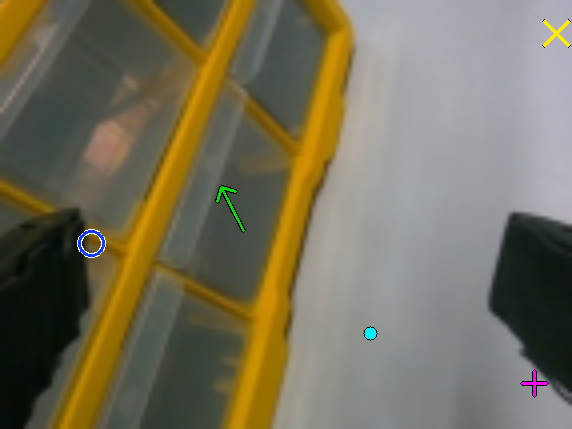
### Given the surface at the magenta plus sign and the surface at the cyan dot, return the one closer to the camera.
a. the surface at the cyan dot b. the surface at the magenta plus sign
b

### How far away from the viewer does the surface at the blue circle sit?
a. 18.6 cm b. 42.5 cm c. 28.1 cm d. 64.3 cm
a

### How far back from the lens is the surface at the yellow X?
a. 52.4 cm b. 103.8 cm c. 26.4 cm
c

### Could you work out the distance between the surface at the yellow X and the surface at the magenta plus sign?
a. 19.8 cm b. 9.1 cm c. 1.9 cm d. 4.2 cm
a

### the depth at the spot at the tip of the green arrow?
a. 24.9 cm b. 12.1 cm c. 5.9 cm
a

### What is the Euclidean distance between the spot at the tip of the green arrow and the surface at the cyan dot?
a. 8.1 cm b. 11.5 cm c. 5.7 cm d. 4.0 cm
b

